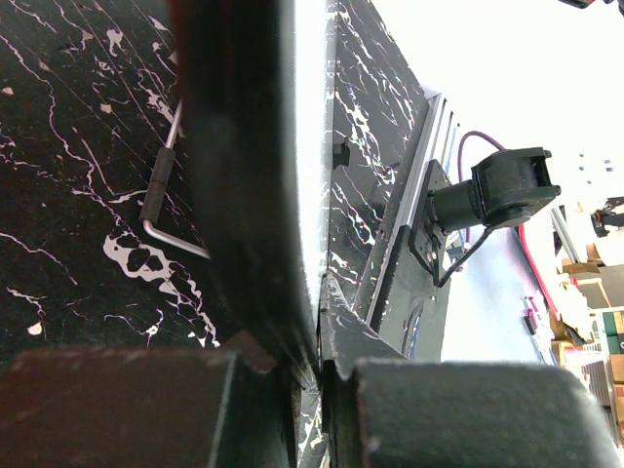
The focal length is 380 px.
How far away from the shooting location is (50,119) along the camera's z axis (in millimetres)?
212

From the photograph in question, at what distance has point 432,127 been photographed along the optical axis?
64.8 cm

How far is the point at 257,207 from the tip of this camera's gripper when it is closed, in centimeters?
10.7

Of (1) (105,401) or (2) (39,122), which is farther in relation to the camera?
(2) (39,122)

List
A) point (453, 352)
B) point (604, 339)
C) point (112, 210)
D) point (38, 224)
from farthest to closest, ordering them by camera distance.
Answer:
1. point (604, 339)
2. point (453, 352)
3. point (112, 210)
4. point (38, 224)

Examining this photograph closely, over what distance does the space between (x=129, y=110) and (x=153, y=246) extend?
0.092 metres

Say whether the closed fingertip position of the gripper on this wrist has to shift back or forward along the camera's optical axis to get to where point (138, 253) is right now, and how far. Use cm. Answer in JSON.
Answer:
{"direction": "forward", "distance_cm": 8.0}

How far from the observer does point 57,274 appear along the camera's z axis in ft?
0.640

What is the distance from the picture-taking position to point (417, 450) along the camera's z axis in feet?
0.107

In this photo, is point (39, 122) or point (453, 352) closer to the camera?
point (39, 122)

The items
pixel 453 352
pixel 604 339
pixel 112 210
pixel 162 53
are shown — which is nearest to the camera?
pixel 112 210

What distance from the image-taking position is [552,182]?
17.00 inches

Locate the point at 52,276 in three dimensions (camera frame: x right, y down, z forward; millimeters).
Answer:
(-134, 20, 193)

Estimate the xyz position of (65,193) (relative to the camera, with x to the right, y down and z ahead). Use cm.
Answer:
(-13.7, -2.4, 20.8)

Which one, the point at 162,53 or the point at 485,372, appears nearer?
the point at 485,372

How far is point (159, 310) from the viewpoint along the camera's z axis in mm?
230

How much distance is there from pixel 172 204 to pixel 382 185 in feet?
0.938

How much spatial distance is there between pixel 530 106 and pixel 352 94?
43.3cm

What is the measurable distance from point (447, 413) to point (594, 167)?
511mm

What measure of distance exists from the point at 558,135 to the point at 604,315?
336.4 cm

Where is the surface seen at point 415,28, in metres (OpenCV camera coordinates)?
(0.178, -0.364, 0.656)

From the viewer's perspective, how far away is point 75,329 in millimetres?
195

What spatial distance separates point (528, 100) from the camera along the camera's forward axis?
2.284ft

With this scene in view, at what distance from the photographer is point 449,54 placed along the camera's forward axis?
670 mm

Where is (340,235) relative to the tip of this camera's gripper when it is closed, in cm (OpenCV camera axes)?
(2.9, -2.1, 23.2)

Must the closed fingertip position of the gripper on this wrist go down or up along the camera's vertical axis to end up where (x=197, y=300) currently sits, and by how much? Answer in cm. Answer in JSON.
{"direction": "down", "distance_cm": 2.2}

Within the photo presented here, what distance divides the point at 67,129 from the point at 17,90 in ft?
0.094
